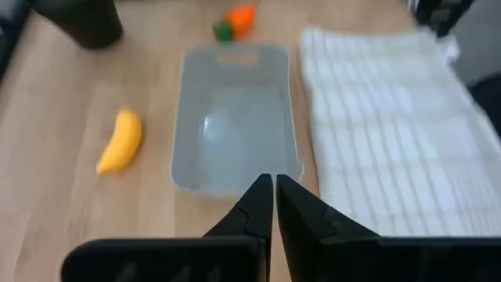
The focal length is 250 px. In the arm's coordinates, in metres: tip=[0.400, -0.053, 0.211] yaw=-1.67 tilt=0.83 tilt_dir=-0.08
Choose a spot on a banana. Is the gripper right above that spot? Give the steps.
Banana: at (119, 153)
Where the gripper would land: (266, 242)
Error right in the picture: about -0.189 m
Error up in the picture: about 0.107 m
Picture right, in the arm's axes = (cos(yaw), sin(yaw)) = (cos(-1.67), sin(-1.67)) = (-0.099, -0.995)
Picture up, in the arm's axes = (-sin(yaw), cos(yaw)) = (0.995, -0.099)
Move = error right * picture right + error up * picture up = -0.189 * (-0.099, -0.995) + 0.107 * (0.995, -0.099) = (0.125, 0.177) m
Target = tip + move = (0.400, -0.053) + (0.125, 0.177) = (0.525, 0.124) m
Distance to move = sqrt(0.125^2 + 0.177^2) = 0.217 m
Lined up (within 0.02 m)? 0.217 >= 0.02, so no
